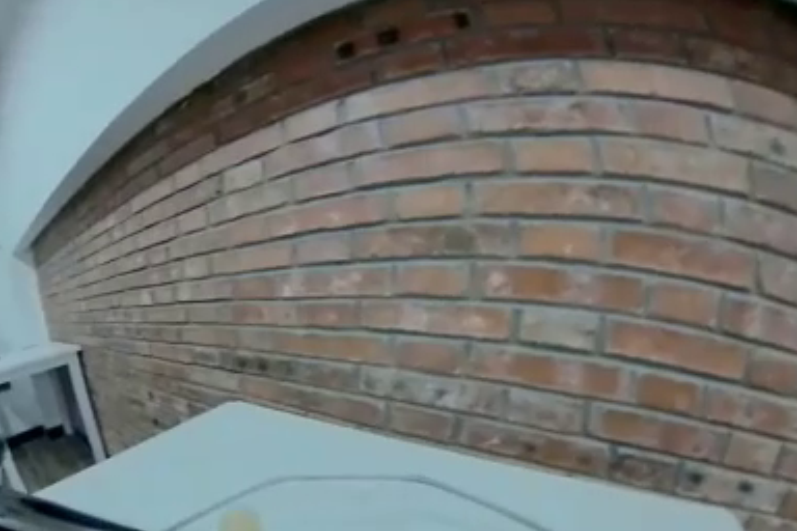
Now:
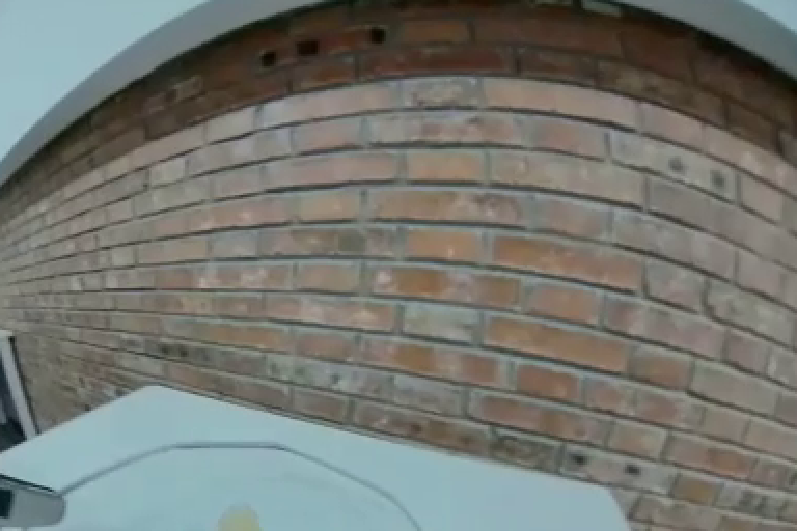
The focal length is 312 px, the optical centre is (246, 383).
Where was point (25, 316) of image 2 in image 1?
[94, 331]
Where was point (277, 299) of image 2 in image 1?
[373, 306]
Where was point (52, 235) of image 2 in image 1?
[121, 249]
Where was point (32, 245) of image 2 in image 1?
[99, 261]
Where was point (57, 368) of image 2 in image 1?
[125, 382]
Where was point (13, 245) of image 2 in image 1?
[80, 261]
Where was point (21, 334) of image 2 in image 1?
[89, 349]
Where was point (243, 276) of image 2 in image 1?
[334, 282]
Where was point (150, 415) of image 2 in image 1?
[237, 435]
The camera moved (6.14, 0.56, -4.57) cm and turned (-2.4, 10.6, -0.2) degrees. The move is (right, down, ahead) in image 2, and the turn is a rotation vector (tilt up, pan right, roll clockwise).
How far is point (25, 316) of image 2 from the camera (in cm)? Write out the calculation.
Match in image 1: (94, 331)
Lens distortion: too large to triangulate
Estimated depth: about 121.7 cm
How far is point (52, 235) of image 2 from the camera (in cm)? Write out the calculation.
Match in image 1: (121, 249)
Lens distortion: too large to triangulate
Estimated depth: about 91.3 cm
